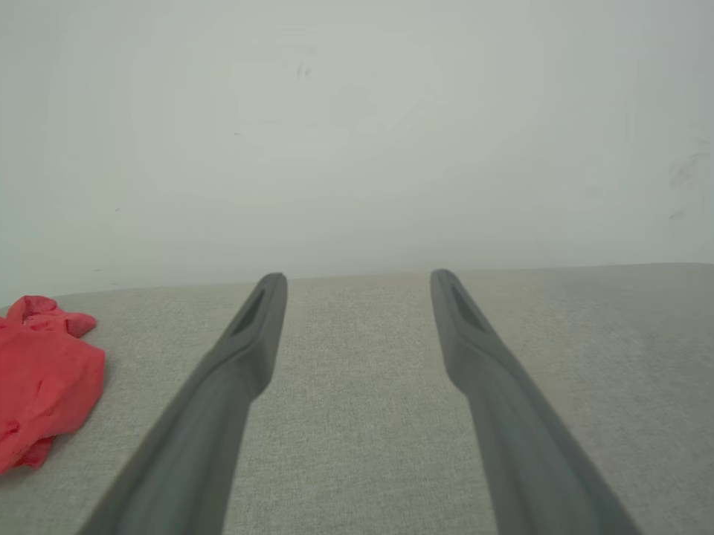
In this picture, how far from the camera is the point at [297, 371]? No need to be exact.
12 in

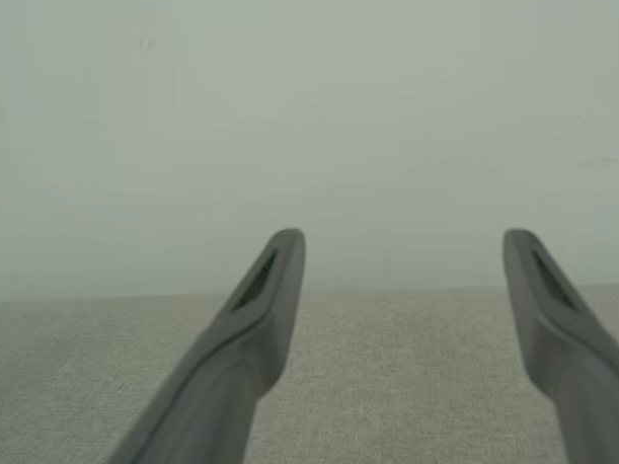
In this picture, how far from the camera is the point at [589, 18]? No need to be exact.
19 in

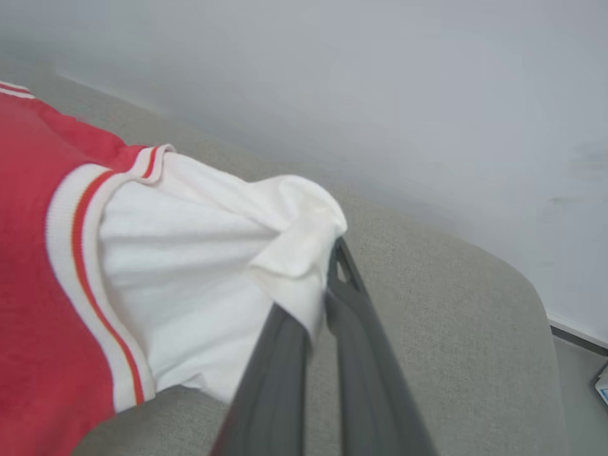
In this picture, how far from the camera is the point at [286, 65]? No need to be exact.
18 in

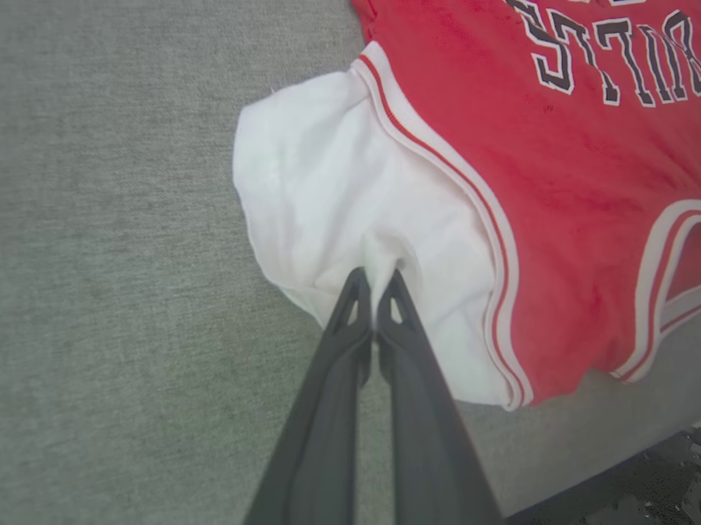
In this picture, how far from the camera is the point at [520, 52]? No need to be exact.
7 in

